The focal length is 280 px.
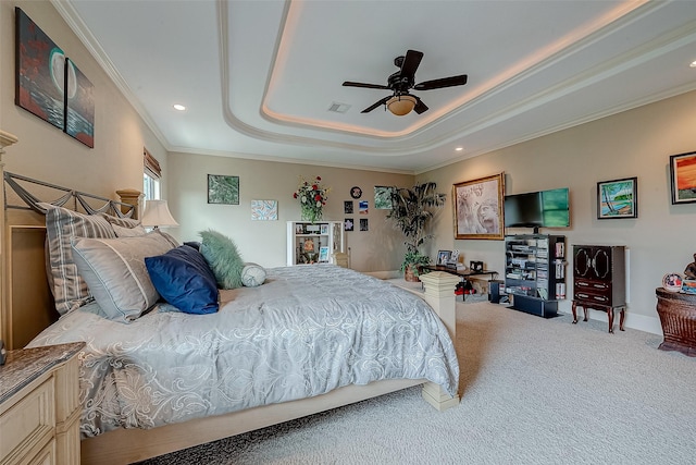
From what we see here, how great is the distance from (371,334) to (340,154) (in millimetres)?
4114

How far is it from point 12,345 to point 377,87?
9.25ft

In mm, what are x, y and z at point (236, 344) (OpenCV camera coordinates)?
(-516, 518, 1306)

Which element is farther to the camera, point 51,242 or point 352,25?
point 352,25

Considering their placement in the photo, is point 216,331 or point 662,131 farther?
point 662,131

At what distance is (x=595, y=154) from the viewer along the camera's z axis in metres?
3.49

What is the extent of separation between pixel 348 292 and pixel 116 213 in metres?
2.13

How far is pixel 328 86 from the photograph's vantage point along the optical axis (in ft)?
10.3

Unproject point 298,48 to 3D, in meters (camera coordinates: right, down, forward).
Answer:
(-0.44, -1.63, 2.50)

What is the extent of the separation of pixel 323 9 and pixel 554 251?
3.79m

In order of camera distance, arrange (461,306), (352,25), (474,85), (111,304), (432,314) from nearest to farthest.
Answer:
(111,304), (432,314), (352,25), (474,85), (461,306)

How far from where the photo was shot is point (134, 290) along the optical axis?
135 centimetres

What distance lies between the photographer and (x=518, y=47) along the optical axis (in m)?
2.50

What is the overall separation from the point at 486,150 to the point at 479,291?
8.08ft

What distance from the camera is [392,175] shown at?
641 cm

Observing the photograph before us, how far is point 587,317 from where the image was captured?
137 inches

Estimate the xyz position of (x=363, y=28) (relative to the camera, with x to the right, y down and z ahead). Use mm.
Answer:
(126, -1630, 2262)

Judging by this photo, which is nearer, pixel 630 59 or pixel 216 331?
pixel 216 331

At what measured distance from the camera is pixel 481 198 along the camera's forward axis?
489cm

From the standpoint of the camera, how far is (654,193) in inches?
119

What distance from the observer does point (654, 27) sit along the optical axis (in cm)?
211

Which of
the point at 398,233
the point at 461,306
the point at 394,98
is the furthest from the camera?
the point at 398,233

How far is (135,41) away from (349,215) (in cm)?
432
